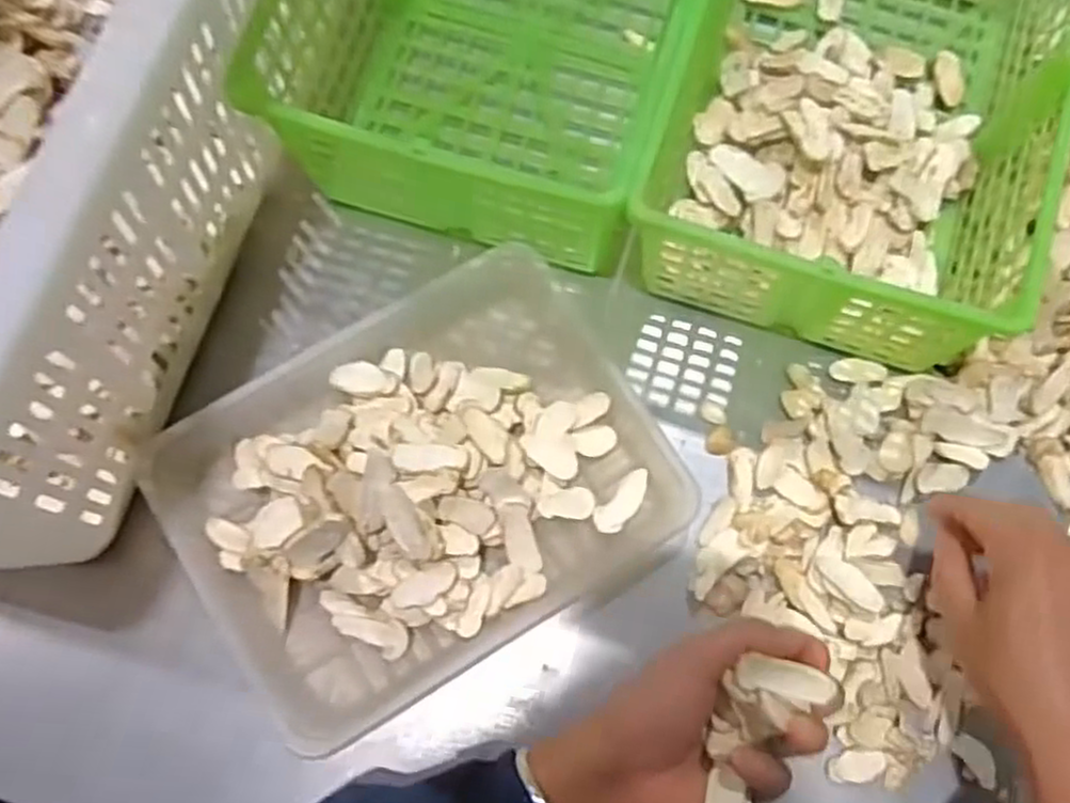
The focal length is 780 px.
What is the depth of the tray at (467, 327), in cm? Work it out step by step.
Edge pixels: (206, 615), (626, 379)
Actual span ≈ 26.7 cm
Apparent span = √((626 - 206)² + (615 - 379)²) = 482 px
Distance from the camera = focal length × actual span / apparent span = 780 × 26.7 / 482 = 43.2 cm
